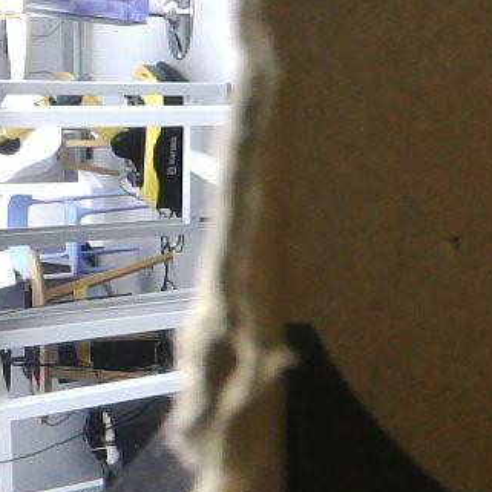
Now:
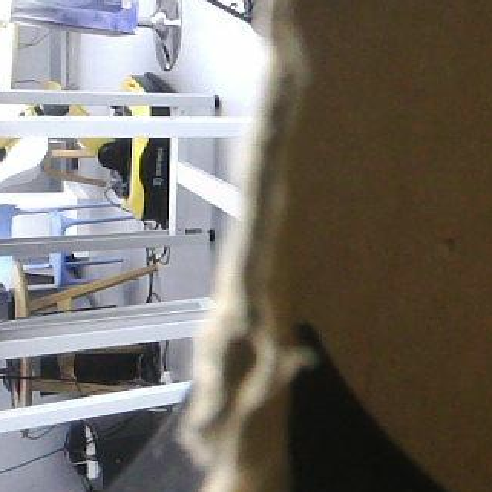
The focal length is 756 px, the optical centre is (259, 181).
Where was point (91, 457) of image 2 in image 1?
[110, 442]
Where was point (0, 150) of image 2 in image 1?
[15, 141]
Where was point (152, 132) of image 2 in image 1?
[165, 121]
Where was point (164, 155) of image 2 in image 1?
[178, 144]
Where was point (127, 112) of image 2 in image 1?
[140, 101]
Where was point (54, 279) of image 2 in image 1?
[70, 268]
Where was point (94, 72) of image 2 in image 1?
[106, 62]
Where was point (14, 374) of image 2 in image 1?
[33, 362]
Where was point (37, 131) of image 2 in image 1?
[51, 121]
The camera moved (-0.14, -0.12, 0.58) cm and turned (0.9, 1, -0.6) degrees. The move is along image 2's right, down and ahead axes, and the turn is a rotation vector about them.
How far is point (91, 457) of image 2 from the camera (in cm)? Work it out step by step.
In image 1: (110, 442)
Lens distortion: small
Without the rotation = (110, 442) rotated by (-0.9, -1, 0.6) degrees = (93, 455)
Shift in x = 93 − 91 = 2 px, too small to triangulate
Depth ≈ 234.2 cm
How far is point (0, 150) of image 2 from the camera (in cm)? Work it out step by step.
In image 1: (15, 141)
Lens distortion: small
Without the rotation = (15, 141) rotated by (-0.9, -1, 0.6) degrees = (1, 150)
Shift in x = 1 − 0 = 1 px, too small to triangulate
Depth ≈ 369.3 cm
